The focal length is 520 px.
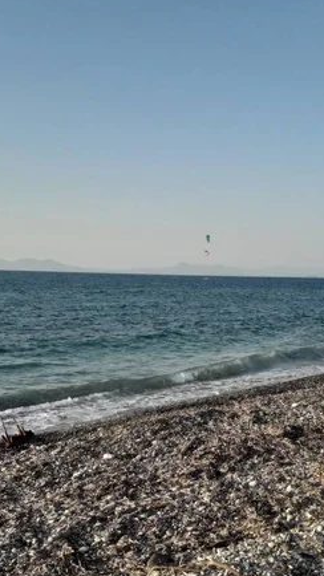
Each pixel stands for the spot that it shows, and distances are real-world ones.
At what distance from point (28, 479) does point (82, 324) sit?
113 feet

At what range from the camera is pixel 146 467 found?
1113 cm

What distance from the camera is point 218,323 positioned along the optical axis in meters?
48.7

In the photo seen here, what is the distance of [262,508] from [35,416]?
35.3 ft

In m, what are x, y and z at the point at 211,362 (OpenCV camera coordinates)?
(2.70, 4.10, 27.64)

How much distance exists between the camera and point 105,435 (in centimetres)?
1392

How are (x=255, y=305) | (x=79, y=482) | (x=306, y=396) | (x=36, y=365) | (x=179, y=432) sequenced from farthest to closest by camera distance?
1. (x=255, y=305)
2. (x=36, y=365)
3. (x=306, y=396)
4. (x=179, y=432)
5. (x=79, y=482)

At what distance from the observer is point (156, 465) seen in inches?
443

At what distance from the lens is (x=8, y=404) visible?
19.0 meters

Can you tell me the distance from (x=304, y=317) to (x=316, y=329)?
11.9m

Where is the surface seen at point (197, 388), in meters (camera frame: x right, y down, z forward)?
(1.54, 4.43, 22.34)

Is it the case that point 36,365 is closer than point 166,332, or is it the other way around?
point 36,365

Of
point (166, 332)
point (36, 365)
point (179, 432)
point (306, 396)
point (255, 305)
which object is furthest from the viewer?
point (255, 305)

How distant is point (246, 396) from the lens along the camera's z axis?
1957cm

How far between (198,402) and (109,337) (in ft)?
59.3

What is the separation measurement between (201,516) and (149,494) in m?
1.45

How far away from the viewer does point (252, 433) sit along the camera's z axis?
43.1 feet

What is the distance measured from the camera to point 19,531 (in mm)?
8467

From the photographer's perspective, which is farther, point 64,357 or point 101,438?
point 64,357

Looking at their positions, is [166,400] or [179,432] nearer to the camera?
[179,432]

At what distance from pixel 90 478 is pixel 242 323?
129ft

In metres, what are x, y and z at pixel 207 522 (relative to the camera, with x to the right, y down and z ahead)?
(0.76, 3.91, 8.34)

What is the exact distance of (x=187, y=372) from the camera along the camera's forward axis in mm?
24796
